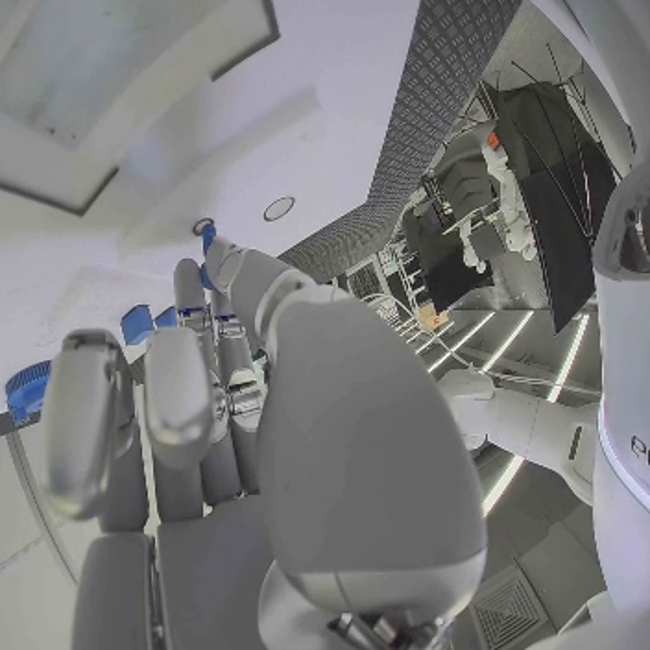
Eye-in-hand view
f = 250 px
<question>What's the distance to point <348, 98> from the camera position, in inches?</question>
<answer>about 3.8 inches</answer>
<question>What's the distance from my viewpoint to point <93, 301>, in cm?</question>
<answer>about 10.2 centimetres</answer>
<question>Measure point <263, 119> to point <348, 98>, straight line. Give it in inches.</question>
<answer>about 1.7 inches</answer>
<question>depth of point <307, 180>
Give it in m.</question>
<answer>about 0.141 metres</answer>
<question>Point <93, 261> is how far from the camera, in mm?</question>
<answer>about 80 millimetres</answer>
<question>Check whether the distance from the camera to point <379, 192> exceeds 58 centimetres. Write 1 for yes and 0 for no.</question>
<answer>0</answer>
